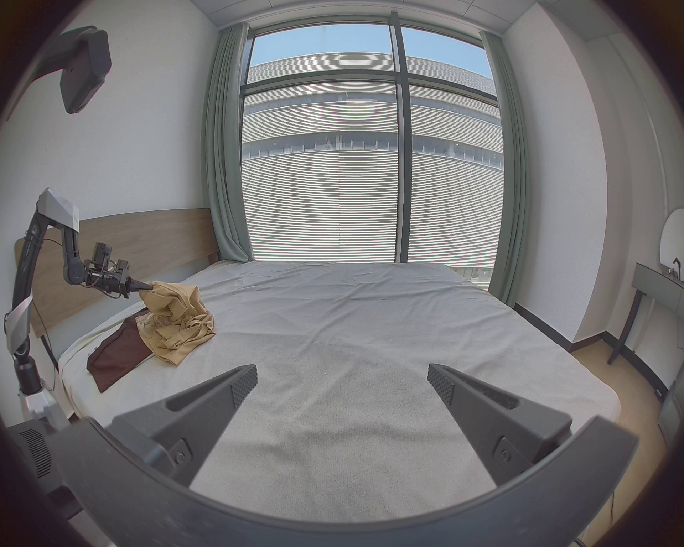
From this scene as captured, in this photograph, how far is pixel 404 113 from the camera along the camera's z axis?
111.1cm

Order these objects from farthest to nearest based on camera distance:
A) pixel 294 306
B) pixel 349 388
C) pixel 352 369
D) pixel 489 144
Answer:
pixel 489 144
pixel 294 306
pixel 352 369
pixel 349 388

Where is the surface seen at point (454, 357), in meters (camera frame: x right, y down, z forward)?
(0.312, 0.232, 0.435)

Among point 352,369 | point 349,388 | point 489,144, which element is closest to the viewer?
point 349,388

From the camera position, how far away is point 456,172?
4.034ft

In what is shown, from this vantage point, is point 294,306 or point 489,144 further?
point 489,144

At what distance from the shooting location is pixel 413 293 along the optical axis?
0.87 metres

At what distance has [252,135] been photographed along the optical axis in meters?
1.27

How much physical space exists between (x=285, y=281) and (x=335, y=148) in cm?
113.1

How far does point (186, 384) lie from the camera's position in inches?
13.20

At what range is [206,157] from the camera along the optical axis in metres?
1.15

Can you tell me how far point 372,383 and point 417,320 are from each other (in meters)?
0.34

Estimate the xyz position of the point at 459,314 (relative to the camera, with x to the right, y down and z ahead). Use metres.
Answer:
(0.474, 0.165, 0.659)

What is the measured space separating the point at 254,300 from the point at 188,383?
1.595 ft

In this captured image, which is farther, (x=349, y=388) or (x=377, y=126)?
(x=377, y=126)

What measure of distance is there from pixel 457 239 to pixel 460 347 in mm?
1211

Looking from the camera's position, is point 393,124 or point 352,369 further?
point 393,124

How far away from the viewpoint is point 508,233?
1195 mm

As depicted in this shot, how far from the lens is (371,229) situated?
1527 mm

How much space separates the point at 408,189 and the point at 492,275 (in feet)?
3.47

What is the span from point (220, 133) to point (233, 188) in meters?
0.51

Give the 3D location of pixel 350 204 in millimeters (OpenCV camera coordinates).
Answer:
(75, -566, 1462)

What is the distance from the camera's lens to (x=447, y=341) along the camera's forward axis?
509 millimetres
